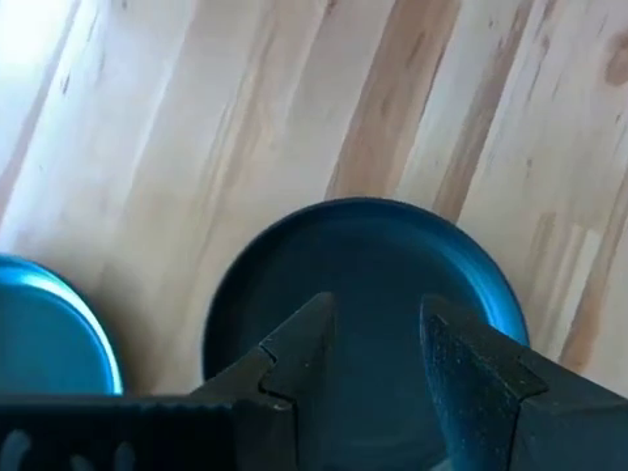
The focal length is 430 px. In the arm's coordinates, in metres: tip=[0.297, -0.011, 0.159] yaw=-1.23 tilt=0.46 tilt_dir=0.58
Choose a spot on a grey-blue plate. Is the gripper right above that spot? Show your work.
Grey-blue plate: pixel (15, 335)
Where the gripper would land: (391, 292)
Offset right in the picture: about -0.265 m
Offset up in the picture: about -0.030 m
Picture right, in the arm's axes = (cos(yaw), sin(yaw)) = (cos(-1.23), sin(-1.23)) = (0.334, -0.942)
Picture up, in the arm's axes = (-sin(yaw), cos(yaw)) = (0.942, 0.334)
Move = offset right * picture right + offset up * picture up = -0.265 * (0.334, -0.942) + (-0.030) * (0.942, 0.334) = (-0.117, 0.240) m
Goal = tip + move = (0.297, -0.011) + (-0.117, 0.240) = (0.180, 0.229) m
Distance to move = sqrt((-0.117)^2 + 0.240^2) = 0.267 m
Lined up (within 0.02 m)? 0.267 >= 0.02, so no
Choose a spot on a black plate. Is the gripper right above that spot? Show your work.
Black plate: pixel (365, 249)
Where the gripper would land: (391, 292)
Offset right in the picture: about -0.017 m
Offset up in the picture: about 0.028 m
Picture right, in the arm's axes = (cos(yaw), sin(yaw)) = (cos(-1.23), sin(-1.23)) = (0.334, -0.942)
Picture up, in the arm's axes = (-sin(yaw), cos(yaw)) = (0.942, 0.334)
Move = offset right * picture right + offset up * picture up = -0.017 * (0.334, -0.942) + 0.028 * (0.942, 0.334) = (0.021, 0.025) m
Goal = tip + move = (0.297, -0.011) + (0.021, 0.025) = (0.318, 0.014) m
Distance to move = sqrt(0.021^2 + 0.025^2) = 0.033 m
Lined up (within 0.02 m)? 0.033 >= 0.02, so no
